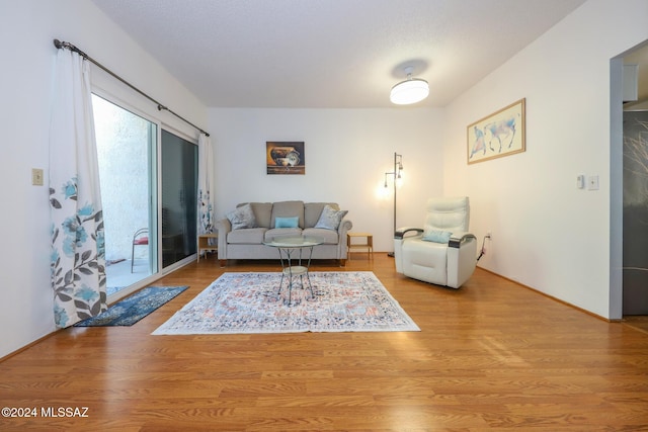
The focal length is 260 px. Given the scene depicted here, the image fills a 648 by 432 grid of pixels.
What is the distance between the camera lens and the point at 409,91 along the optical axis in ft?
10.3

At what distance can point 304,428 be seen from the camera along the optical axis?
1.08 m

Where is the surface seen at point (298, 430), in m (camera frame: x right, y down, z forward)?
(-0.11, 0.90, 1.07)

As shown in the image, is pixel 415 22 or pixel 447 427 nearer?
pixel 447 427

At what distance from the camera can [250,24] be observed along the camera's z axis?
96.9 inches

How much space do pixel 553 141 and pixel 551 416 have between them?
2.51m

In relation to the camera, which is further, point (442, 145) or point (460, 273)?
point (442, 145)

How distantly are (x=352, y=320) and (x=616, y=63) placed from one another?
2909 millimetres

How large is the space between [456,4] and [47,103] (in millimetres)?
3300

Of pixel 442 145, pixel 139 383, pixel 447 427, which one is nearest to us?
pixel 447 427

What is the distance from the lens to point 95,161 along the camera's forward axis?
2.10 metres

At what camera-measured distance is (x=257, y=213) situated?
4.52m

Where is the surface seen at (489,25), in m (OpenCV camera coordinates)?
(1.60, -1.84, 2.49)

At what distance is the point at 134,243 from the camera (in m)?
3.38

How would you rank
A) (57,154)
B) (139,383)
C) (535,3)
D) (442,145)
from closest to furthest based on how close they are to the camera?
(139,383), (57,154), (535,3), (442,145)

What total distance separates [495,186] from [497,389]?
2.82m

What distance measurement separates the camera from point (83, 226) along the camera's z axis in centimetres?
200

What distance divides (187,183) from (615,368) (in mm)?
4886

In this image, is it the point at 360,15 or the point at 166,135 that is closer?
the point at 360,15

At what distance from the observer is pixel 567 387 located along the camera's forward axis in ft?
4.33

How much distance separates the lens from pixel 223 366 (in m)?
1.50

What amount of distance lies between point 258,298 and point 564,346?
239 cm

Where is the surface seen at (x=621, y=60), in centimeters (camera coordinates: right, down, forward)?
(233, -122, 202)
